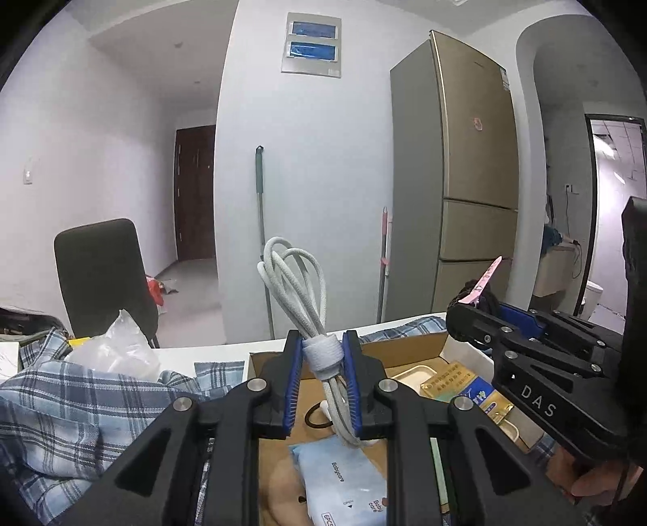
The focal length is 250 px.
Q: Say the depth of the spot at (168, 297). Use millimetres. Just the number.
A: 2261
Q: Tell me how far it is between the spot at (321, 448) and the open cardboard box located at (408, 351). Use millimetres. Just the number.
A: 175
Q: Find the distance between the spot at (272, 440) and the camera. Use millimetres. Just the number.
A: 168
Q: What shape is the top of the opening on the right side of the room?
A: A rounded arch
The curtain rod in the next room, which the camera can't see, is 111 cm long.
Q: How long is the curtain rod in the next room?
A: The curtain rod in the next room is 111 cm long.
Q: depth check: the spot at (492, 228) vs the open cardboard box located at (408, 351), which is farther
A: spot at (492, 228)
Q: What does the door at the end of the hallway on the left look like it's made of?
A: Dark brown wood
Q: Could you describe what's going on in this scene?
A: A black gripper is holding a coiled white cable above an open box with a few packets in it. The box sits on a table with a blue plaid cloth, in a white-walled room. A tall fridge, a dark chair and a couple of doorways are in the background.
